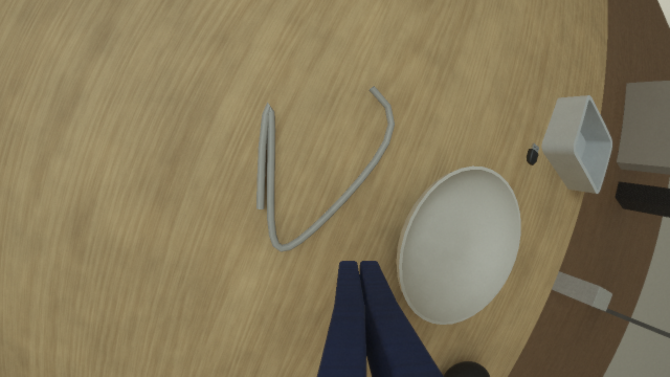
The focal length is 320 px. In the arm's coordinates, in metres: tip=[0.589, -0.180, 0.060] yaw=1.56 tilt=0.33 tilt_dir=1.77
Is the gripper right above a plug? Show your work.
Plug: at (533, 154)
Where the gripper would land: (283, 210)
Offset right in the picture ≈ 0.304 m
Offset up in the picture ≈ 0.051 m
Picture right, in the arm's axes = (cos(yaw), sin(yaw)) = (cos(1.56), sin(1.56)) = (0.011, 1.000)
Picture up, in the arm's axes = (-sin(yaw), cos(yaw)) = (-1.000, 0.011)
Move = offset right × picture right + offset up × picture up = 0.304 × (0.011, 1.000) + 0.051 × (-1.000, 0.011) = (-0.048, 0.305) m
Goal = tip + move = (0.589, -0.180) + (-0.048, 0.305) = (0.541, 0.125) m
Distance to move = √((-0.048)² + 0.305²) = 0.309 m
Lined up (within 0.02 m)? 0.309 ≥ 0.02, so no
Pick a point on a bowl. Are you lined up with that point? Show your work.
Bowl: at (459, 245)
Where the gripper would land: (283, 210)
Offset right in the picture ≈ 0.188 m
Offset up in the picture ≈ -0.050 m
Picture right, in the arm's axes = (cos(yaw), sin(yaw)) = (cos(1.56), sin(1.56)) = (0.011, 1.000)
Picture up, in the arm's axes = (-sin(yaw), cos(yaw)) = (-1.000, 0.011)
Move = offset right × picture right + offset up × picture up = 0.188 × (0.011, 1.000) + (-0.050) × (-1.000, 0.011) = (0.052, 0.187) m
Goal = tip + move = (0.589, -0.180) + (0.052, 0.187) = (0.641, 0.007) m
Distance to move = √(0.052² + 0.187²) = 0.194 m
Lined up (within 0.02 m)? 0.194 ≥ 0.02, so no
